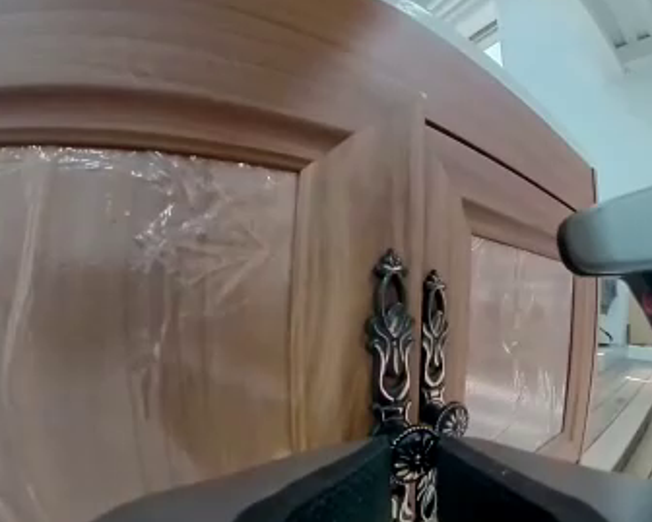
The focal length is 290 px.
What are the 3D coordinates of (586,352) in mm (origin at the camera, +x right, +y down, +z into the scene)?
(279, 96, 226)

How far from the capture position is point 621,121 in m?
1.688

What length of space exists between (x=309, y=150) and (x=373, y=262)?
0.195 feet

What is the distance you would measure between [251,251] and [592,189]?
379mm

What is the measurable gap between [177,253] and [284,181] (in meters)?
0.055

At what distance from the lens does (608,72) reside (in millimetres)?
1693

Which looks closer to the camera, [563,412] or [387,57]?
[387,57]

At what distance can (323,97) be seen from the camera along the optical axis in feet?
0.454

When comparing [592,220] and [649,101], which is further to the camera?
[649,101]

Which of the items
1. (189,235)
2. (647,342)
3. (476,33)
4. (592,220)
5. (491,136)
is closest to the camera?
(592,220)

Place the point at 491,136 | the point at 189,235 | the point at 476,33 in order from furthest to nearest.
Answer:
1. the point at 476,33
2. the point at 491,136
3. the point at 189,235

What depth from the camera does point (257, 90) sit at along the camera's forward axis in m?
0.134

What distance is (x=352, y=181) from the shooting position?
137mm

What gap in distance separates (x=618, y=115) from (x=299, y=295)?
3338 millimetres

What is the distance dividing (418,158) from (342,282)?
77 millimetres

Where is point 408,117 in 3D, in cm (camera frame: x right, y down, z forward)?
(4.0, -7.8, 14.7)

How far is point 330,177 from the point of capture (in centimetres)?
13.5

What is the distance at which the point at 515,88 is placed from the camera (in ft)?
0.702

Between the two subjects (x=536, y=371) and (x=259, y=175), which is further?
(x=536, y=371)

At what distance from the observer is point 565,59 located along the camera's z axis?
2194 millimetres

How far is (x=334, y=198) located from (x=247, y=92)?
6.6 cm

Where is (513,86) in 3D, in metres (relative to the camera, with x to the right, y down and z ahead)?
(0.157, -0.166, 0.213)

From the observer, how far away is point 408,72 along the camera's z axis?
0.492ft
